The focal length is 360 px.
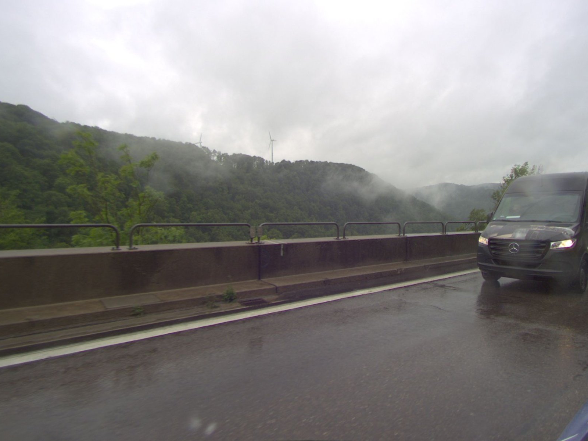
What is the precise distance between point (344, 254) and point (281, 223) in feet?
6.32

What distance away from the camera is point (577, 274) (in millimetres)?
6807

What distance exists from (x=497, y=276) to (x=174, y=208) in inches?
348

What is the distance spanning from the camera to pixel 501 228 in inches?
307

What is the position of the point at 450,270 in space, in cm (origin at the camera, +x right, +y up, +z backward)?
(424, -131, -972)

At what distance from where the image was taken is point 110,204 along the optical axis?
11.1m

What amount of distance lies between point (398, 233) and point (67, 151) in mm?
9635

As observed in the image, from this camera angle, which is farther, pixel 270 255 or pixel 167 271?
pixel 270 255

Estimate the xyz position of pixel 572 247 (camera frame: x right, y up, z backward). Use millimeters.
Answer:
(5454, -515, -6904)

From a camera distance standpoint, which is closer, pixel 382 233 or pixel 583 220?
pixel 583 220

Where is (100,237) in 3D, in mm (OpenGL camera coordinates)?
(-5417, -460, -10511)

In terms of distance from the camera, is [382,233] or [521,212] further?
[382,233]

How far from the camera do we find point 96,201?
35.2ft

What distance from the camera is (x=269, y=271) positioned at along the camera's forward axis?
766 centimetres

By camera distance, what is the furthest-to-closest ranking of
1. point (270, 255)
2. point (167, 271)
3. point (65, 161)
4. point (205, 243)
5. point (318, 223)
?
point (65, 161) → point (318, 223) → point (270, 255) → point (205, 243) → point (167, 271)

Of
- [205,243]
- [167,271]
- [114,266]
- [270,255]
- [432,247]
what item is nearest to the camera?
[114,266]

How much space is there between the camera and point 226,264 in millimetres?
7038

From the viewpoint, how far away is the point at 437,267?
1028cm

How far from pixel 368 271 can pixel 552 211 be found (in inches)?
193

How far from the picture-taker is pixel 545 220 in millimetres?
7488

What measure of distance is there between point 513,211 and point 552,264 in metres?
2.37

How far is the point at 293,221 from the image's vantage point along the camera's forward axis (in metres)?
8.12

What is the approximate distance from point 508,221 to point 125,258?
307 inches
